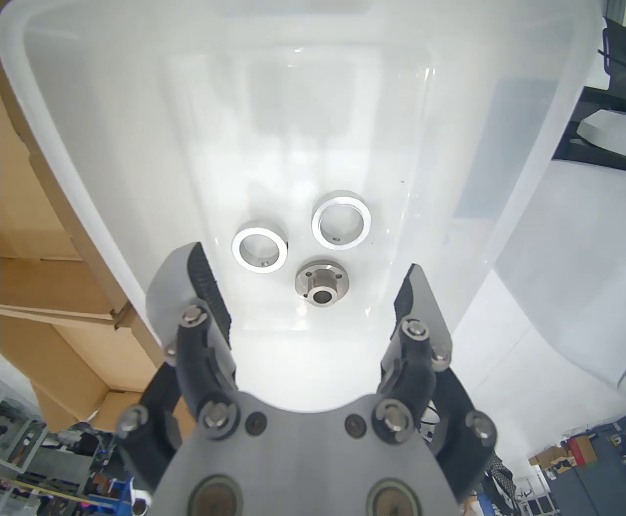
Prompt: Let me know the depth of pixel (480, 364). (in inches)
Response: Close to 70.4 in.

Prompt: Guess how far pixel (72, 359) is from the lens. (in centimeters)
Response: 34.2 cm from the camera.

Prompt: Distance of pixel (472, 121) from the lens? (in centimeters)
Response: Estimated at 15.6 cm.

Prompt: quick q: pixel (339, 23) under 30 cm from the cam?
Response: yes

